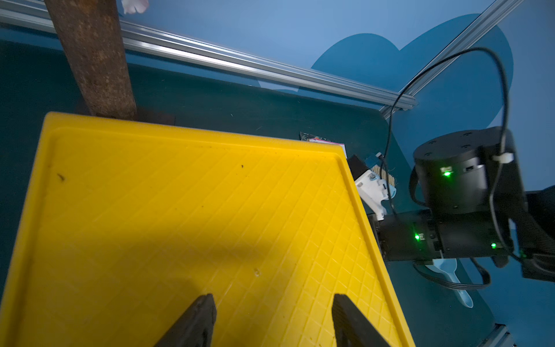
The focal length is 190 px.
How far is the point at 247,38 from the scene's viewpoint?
0.417m

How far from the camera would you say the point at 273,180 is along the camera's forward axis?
0.140 metres

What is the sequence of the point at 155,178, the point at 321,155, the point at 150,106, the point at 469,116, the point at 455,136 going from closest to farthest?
the point at 155,178
the point at 321,155
the point at 455,136
the point at 150,106
the point at 469,116

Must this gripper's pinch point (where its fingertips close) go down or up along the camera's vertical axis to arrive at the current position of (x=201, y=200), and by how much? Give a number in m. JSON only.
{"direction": "up", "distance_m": 0.038}

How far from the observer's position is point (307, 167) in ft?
0.514

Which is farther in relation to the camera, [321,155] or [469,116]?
[469,116]

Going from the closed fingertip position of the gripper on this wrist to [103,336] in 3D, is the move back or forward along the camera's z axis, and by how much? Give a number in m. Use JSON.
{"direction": "back", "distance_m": 0.017}

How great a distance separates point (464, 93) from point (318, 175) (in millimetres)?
701

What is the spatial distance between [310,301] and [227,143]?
10.8 cm

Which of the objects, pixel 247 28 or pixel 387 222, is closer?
pixel 387 222

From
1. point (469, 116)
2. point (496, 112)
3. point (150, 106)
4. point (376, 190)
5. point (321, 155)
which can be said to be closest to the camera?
point (321, 155)

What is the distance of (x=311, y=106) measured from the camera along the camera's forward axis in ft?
1.733

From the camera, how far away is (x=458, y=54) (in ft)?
1.827

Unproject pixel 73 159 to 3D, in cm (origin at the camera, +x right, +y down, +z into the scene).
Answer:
(-10.4, -0.9, 10.0)

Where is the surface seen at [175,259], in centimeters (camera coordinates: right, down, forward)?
(-5.0, 3.9, 9.8)

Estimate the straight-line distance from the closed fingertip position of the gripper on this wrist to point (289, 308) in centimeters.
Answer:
2.3

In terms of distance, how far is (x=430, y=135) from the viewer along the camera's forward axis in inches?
25.15

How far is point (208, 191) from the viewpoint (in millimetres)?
119

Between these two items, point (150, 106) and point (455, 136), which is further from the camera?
point (150, 106)

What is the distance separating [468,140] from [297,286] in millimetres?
216

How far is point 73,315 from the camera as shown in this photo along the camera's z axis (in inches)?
3.04

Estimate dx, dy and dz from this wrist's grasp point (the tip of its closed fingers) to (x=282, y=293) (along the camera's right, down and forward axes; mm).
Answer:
(4, 11, 15)

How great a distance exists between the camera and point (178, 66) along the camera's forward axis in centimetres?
40.8

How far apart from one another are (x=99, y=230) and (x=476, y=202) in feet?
0.912

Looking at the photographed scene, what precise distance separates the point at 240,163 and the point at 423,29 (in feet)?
2.156

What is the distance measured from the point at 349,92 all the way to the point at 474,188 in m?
0.489

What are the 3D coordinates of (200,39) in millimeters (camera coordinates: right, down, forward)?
(-153, -266, 396)
